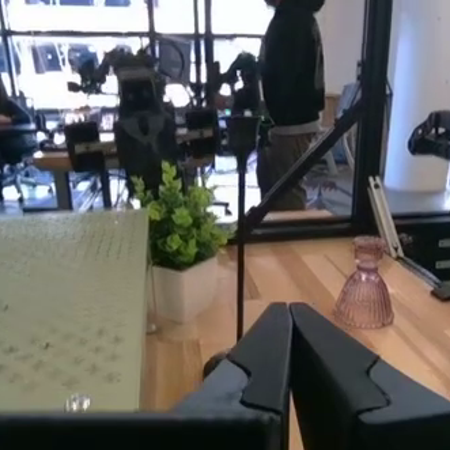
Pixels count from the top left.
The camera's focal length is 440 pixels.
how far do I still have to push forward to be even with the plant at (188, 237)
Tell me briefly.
34.2 cm along the approach axis.
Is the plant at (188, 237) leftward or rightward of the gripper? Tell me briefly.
Should be left.
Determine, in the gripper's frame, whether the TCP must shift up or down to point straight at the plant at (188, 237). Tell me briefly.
Move down.
